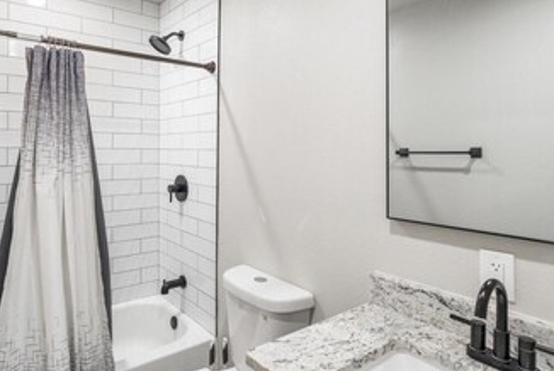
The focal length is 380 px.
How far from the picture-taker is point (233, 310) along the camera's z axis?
1690mm

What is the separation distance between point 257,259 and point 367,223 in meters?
0.62

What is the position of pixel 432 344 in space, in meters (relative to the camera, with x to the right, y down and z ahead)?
(0.39, 0.41, 1.12)

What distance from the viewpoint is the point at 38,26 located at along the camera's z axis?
6.29 ft

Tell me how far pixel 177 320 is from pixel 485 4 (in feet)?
6.88

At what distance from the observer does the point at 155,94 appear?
247cm

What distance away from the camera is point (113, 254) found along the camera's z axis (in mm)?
2334

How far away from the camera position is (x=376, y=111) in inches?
52.6

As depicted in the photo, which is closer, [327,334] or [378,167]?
[327,334]

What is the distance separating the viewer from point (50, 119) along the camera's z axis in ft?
4.84

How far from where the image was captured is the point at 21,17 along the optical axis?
185 cm

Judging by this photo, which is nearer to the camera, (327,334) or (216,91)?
(327,334)

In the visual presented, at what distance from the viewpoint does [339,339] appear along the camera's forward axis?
1117mm

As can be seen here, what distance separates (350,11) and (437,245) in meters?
0.84

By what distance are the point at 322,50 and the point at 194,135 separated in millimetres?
1006

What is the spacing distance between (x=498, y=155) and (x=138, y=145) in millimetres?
2016

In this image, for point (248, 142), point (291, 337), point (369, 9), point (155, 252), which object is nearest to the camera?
point (291, 337)

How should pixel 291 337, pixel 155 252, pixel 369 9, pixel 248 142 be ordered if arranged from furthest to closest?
pixel 155 252
pixel 248 142
pixel 369 9
pixel 291 337

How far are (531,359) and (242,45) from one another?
1.55 m

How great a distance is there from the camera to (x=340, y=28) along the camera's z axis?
1.41m

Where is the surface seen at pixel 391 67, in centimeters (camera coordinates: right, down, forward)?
(35, -39, 127)

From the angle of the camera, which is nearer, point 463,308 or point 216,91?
point 463,308

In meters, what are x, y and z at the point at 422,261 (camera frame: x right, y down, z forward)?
(0.42, 0.22, 1.26)
